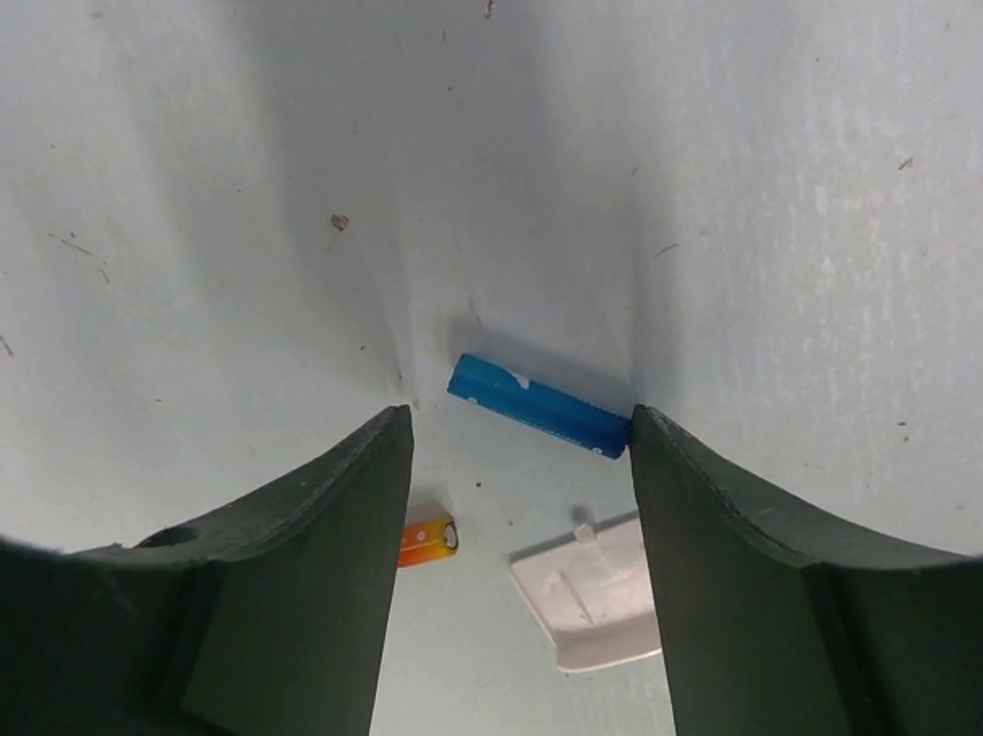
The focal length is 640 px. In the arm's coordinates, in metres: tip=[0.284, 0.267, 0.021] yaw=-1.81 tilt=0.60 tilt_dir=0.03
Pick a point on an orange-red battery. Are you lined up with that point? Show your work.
Orange-red battery: pixel (429, 541)
Going straight down, the gripper lands at: (521, 420)
Offset right in the image: about -0.024 m
Offset up in the image: about -0.034 m
Image right, in the arm's axes = (cos(yaw), sin(yaw)) = (cos(-1.81), sin(-1.81)) = (-0.237, -0.972)
Image up, in the arm's axes = (-sin(yaw), cos(yaw)) = (0.972, -0.237)
Move = offset right * image right + offset up * image up = -0.024 * (-0.237, -0.972) + (-0.034) * (0.972, -0.237) = (-0.027, 0.031) m
New position = tip + move = (0.284, 0.267) + (-0.027, 0.031) = (0.257, 0.298) m
Distance to move = sqrt((-0.027)^2 + 0.031^2) = 0.041 m
Lined up (within 0.02 m)? 0.041 >= 0.02, so no
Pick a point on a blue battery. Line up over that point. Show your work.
Blue battery: pixel (480, 380)
Going straight down, the gripper lands at: (521, 420)
Offset right in the image: about -0.010 m
Offset up in the image: about 0.009 m
Image right, in the arm's axes = (cos(yaw), sin(yaw)) = (cos(-1.81), sin(-1.81)) = (-0.237, -0.972)
Image up, in the arm's axes = (-sin(yaw), cos(yaw)) = (0.972, -0.237)
Move = offset right * image right + offset up * image up = -0.010 * (-0.237, -0.972) + 0.009 * (0.972, -0.237) = (0.011, 0.008) m
New position = tip + move = (0.284, 0.267) + (0.011, 0.008) = (0.295, 0.275) m
Distance to move = sqrt(0.011^2 + 0.008^2) = 0.014 m
Lined up to begin with (within 0.02 m)? 0.014 < 0.02, so yes
